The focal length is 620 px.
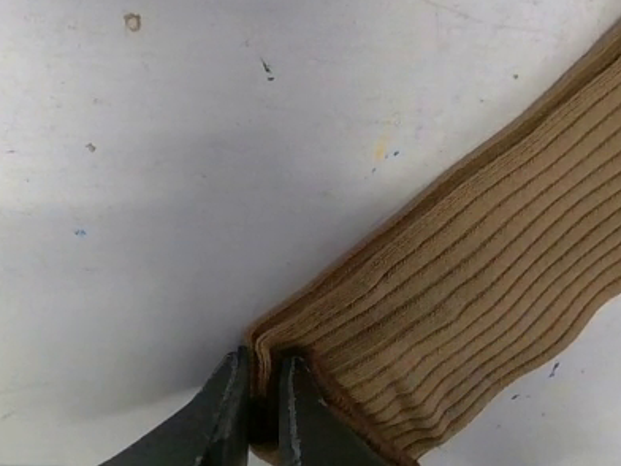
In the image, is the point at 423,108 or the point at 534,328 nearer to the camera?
the point at 423,108

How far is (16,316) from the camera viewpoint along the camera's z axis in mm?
122

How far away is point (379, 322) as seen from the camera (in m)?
0.156

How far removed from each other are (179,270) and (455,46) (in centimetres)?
7.4

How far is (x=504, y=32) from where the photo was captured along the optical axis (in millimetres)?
135

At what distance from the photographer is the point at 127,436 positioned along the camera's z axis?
148 mm

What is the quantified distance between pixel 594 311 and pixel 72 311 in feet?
0.481

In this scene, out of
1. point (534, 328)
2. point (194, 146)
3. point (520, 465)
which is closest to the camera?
point (194, 146)

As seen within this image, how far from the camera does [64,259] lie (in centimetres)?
12.0

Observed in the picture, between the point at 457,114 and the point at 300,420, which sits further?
the point at 457,114

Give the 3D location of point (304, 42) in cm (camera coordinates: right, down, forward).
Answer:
(-0.1, -3.5, 11.9)

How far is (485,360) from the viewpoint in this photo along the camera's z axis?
178 mm

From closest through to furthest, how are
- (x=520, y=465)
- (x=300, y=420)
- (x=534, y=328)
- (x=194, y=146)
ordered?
(x=300, y=420), (x=194, y=146), (x=534, y=328), (x=520, y=465)

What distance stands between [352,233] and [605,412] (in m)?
0.155

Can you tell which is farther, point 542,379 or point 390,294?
point 542,379

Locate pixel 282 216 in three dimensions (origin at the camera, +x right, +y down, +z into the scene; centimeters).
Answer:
(-0.6, -0.3, 13.5)

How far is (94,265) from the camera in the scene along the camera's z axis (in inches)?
4.86

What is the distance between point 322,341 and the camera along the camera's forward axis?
15.2cm

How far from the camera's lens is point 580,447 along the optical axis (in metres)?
0.243

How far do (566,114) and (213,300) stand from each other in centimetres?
9.3

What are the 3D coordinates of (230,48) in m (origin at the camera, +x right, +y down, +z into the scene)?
(-0.014, -0.033, 0.114)

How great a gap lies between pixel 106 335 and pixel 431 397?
93 mm

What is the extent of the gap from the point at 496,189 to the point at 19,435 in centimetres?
12.5
